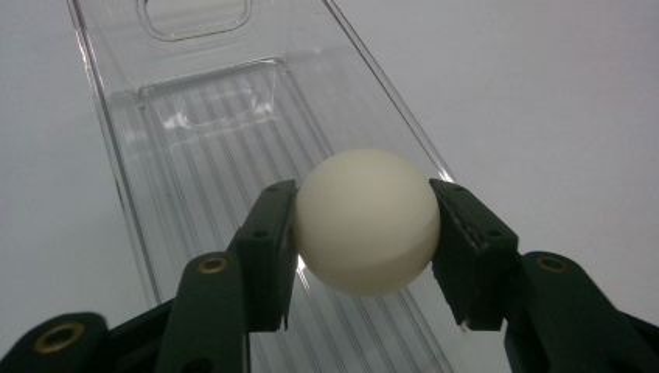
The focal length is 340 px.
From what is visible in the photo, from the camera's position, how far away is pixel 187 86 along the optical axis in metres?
0.20

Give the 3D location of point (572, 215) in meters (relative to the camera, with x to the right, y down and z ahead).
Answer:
(0.151, 0.018, 0.208)

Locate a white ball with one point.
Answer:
[367,221]

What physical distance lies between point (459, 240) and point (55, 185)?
19.1cm

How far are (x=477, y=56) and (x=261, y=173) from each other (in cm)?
19.2

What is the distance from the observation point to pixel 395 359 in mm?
157

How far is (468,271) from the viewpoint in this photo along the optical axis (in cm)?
7.4

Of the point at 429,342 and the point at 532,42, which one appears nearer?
the point at 429,342

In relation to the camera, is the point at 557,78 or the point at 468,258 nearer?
the point at 468,258

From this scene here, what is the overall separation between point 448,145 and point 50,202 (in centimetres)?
22.3

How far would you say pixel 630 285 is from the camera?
7.61 inches

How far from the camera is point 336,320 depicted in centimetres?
16.0

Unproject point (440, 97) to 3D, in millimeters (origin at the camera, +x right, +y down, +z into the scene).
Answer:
(77, -63, 235)

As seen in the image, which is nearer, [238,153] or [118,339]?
[118,339]

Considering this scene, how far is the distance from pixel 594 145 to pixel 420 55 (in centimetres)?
13.9

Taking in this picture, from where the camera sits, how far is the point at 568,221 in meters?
0.21

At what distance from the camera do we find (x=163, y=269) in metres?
0.16

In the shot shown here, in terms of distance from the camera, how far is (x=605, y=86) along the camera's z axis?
26.7cm
